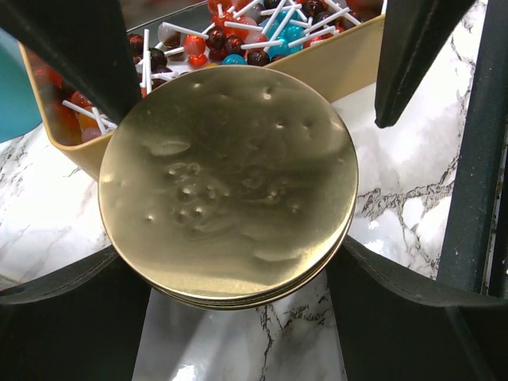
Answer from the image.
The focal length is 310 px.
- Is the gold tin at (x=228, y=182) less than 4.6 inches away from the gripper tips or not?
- Yes.
